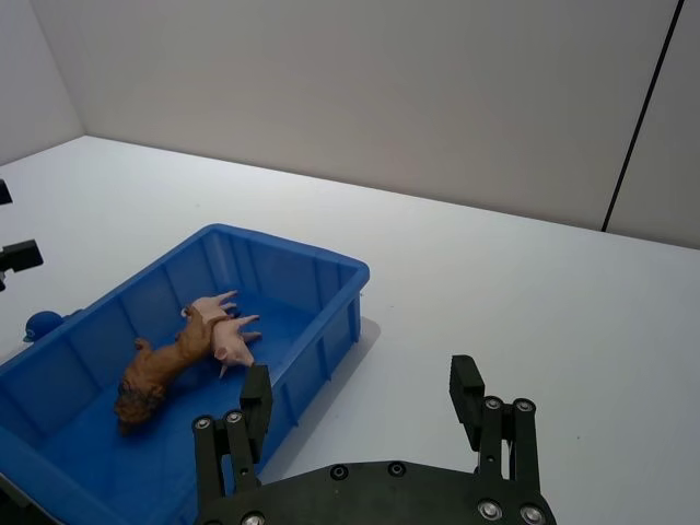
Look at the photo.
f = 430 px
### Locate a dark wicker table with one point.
not found

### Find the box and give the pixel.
(x=295, y=247)

